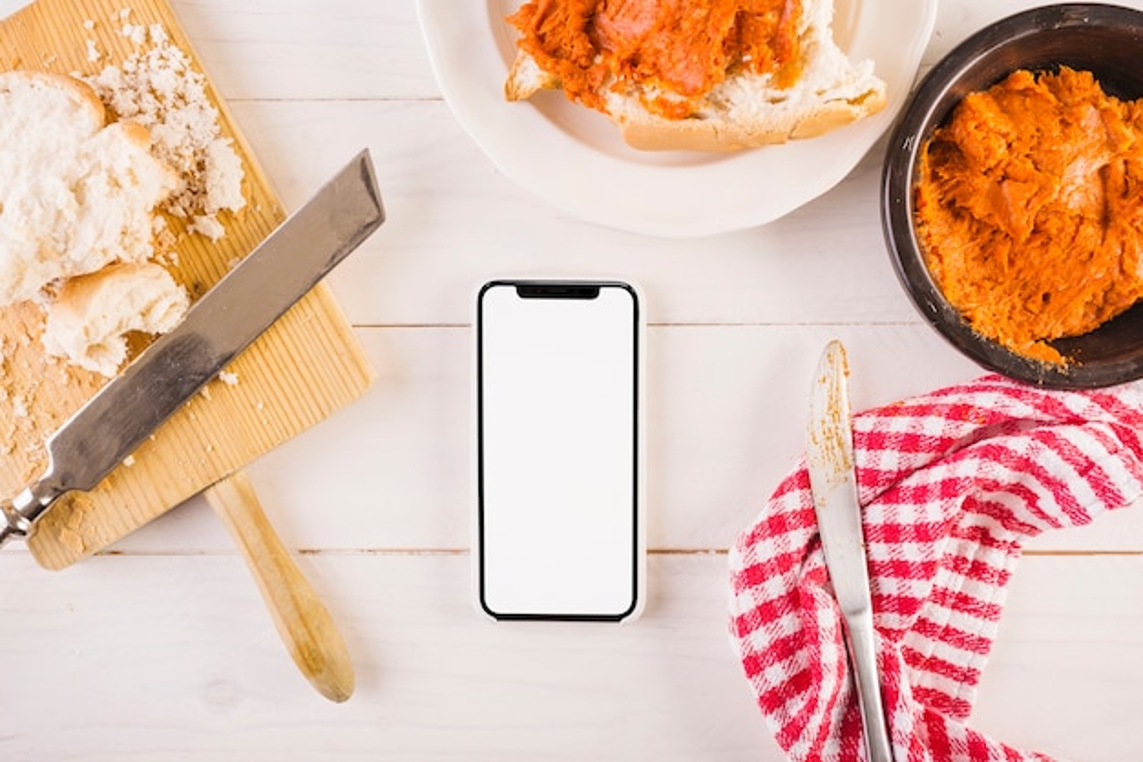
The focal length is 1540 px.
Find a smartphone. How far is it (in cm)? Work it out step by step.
Location: (559, 452)
Endpoints: (559, 284), (559, 616)
Size in pixels = 616 − 284 = 332 px
Real size ≈ 14.1 cm
Depth = focal length × real size / size in pixels = 1540 × 14.1 / 332 = 65.4 cm
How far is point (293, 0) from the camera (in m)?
0.65
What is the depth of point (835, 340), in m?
0.64
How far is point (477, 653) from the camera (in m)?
0.67
